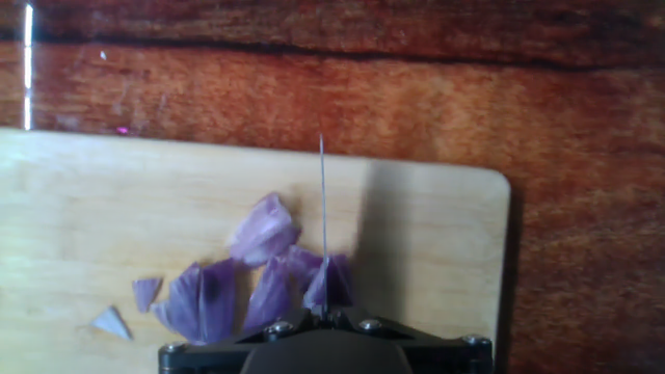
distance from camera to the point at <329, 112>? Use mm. 307
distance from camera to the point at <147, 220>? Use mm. 294
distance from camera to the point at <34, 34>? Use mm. 307
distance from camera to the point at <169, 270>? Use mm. 295
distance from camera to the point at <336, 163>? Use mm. 293
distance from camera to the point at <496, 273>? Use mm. 293
